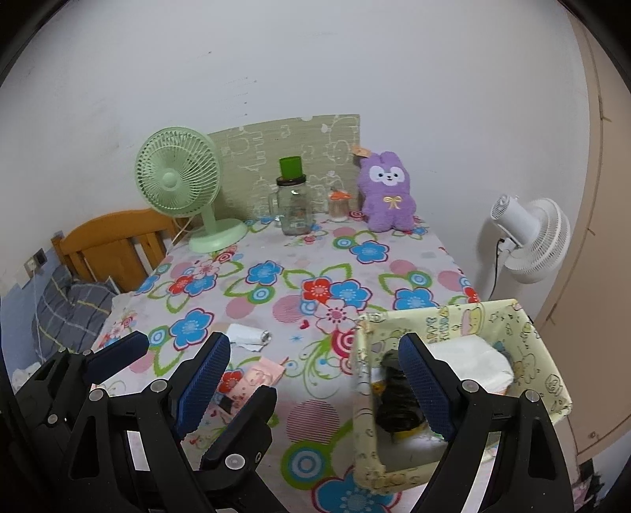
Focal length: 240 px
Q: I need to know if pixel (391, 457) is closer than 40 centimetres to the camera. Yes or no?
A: Yes
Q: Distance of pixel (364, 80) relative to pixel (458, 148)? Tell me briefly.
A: Pixel (458, 148) and pixel (364, 80) are 335 millimetres apart.
